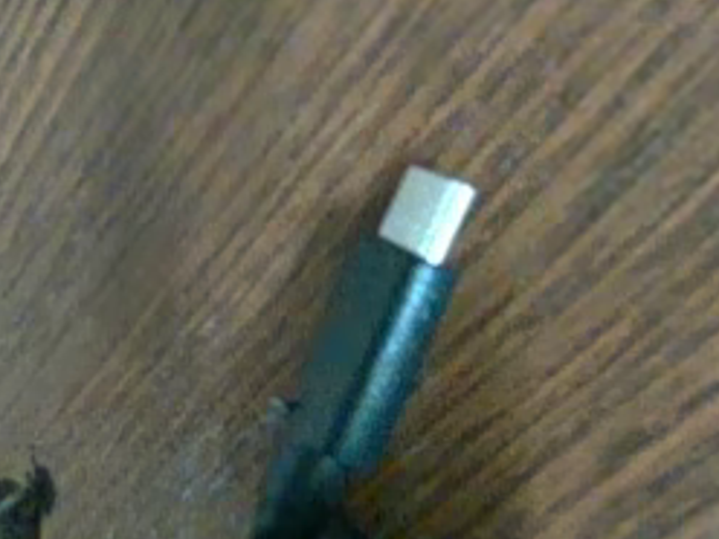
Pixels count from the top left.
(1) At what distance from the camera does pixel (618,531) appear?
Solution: Around 9.0 centimetres.
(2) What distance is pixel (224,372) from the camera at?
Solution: Around 10.1 centimetres.
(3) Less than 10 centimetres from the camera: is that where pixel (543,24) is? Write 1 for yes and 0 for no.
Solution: 1
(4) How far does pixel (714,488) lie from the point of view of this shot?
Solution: Around 8.6 centimetres.
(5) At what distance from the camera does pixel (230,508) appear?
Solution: Around 10.6 centimetres.
